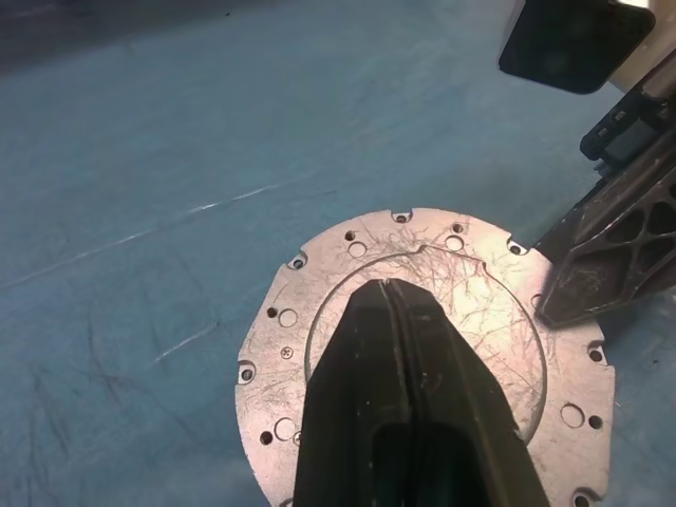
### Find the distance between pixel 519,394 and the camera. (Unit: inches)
roughly 4.0 inches

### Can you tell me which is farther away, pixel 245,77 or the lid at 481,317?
pixel 245,77

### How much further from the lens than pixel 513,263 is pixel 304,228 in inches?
roughly 3.0 inches

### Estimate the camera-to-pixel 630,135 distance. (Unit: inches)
roughly 5.1 inches

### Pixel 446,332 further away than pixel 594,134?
no

